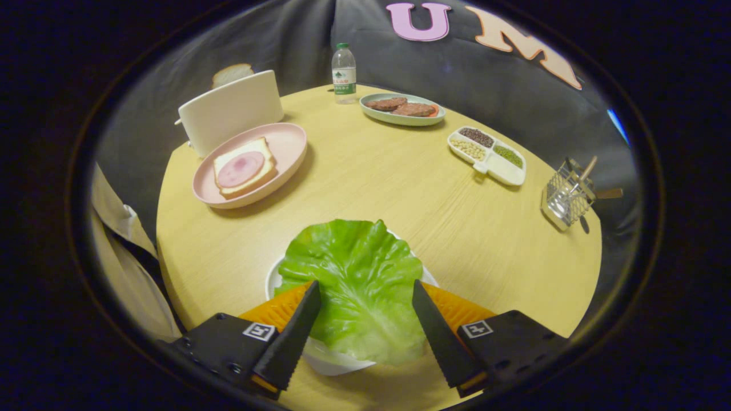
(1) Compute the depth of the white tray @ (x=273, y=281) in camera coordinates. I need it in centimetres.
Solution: Roughly 15.4 centimetres
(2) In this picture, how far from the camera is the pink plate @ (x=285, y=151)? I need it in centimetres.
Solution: Roughly 27.5 centimetres
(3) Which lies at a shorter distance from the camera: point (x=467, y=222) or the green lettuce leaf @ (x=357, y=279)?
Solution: The green lettuce leaf @ (x=357, y=279)
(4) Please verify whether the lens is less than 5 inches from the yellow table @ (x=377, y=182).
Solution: Nope
